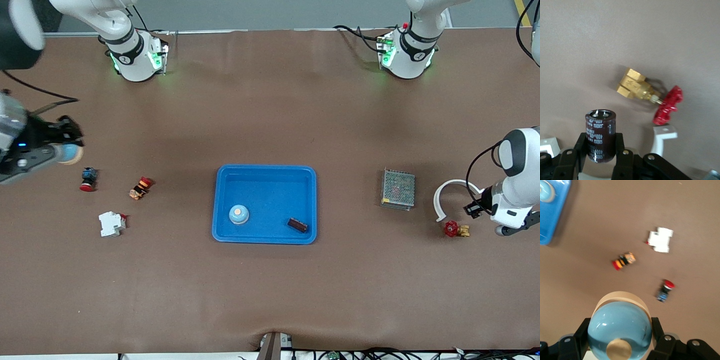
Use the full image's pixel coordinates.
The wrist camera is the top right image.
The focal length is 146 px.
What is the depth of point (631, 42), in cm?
19.0
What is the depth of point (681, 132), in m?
0.207
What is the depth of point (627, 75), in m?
0.183
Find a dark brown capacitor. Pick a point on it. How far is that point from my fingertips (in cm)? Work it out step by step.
Where the fingertips would meet: at (600, 146), depth ≈ 16.4 cm
Dark brown capacitor: at (600, 135), depth ≈ 13.4 cm
Forward = object depth - fingertip depth = 13.4 - 16.4 = -3.0 cm
Right of the fingertips ≈ 0.1 cm
Down from the fingertips ≈ -2.2 cm
Straight-line distance = √(forward² + right² + down²) = √((-3.0)² + 0.1² + (-2.2)²) = 3.7 cm
